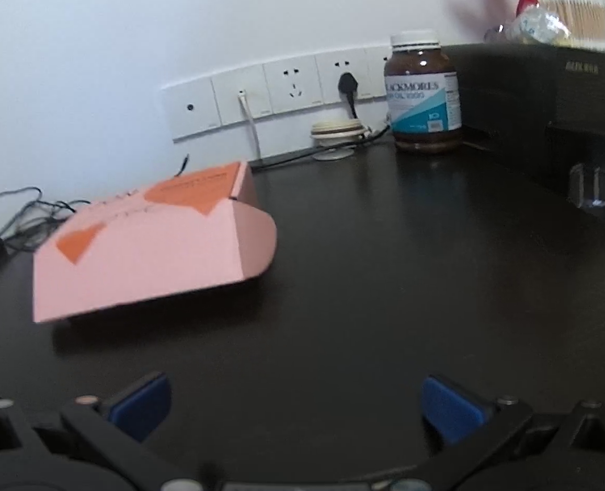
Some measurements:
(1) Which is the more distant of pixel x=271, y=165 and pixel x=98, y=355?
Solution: pixel x=271, y=165
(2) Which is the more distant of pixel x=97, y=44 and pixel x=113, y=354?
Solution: pixel x=97, y=44
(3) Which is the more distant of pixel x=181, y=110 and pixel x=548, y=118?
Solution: pixel x=181, y=110
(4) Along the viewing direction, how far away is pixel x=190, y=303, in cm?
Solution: 25.4
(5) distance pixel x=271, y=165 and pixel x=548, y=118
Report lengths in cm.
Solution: 37.3
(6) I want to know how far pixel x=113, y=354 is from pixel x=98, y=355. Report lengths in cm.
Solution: 1.2
